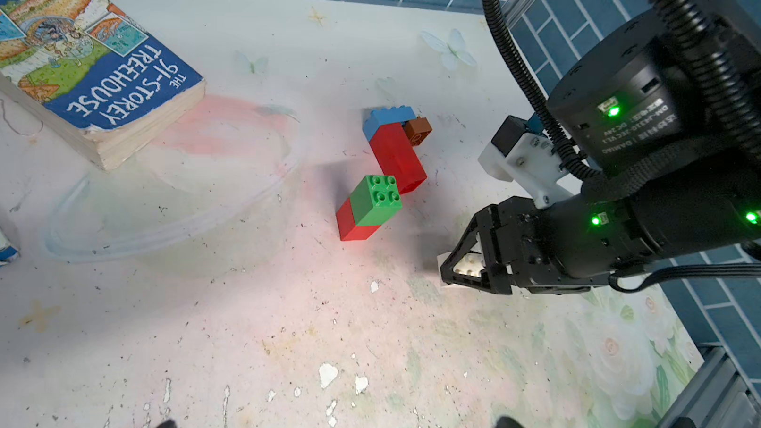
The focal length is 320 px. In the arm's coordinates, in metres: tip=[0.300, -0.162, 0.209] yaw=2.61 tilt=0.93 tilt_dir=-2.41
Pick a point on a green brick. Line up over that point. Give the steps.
Green brick: pixel (376, 202)
Going straight down, the gripper lands at: (247, 401)
Offset right in the picture ≈ 0.088 m
Offset up in the picture ≈ 0.154 m
Picture right, in the arm's axes = (cos(yaw), sin(yaw)) = (cos(2.61), sin(2.61)) = (-0.862, 0.507)
Picture up, in the arm's axes = (-sin(yaw), cos(yaw)) = (-0.507, -0.862)
Move = offset right · picture right + offset up · picture up = 0.088 · (-0.862, 0.507) + 0.154 · (-0.507, -0.862) = (-0.154, -0.088) m
Target = tip + move = (0.300, -0.162) + (-0.154, -0.088) = (0.146, -0.250) m
Length of the move = √((-0.154)² + (-0.088)²) = 0.177 m
Lined up before the move (within 0.02 m)? 0.177 ≥ 0.02, so no
